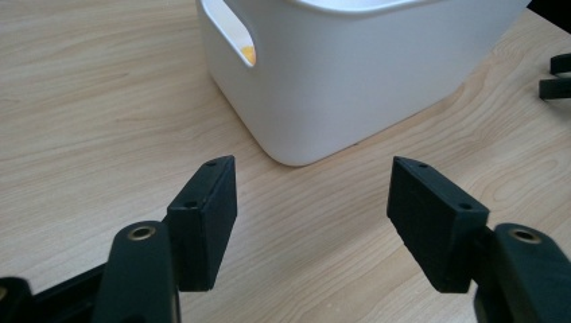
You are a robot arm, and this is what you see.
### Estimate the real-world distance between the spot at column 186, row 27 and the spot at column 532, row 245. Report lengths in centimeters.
37.5cm

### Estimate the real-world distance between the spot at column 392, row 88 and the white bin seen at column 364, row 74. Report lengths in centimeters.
5.0cm

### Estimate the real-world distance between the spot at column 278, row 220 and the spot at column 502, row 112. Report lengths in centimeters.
29.7cm

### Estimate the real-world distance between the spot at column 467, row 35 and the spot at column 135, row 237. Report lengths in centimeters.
24.4cm

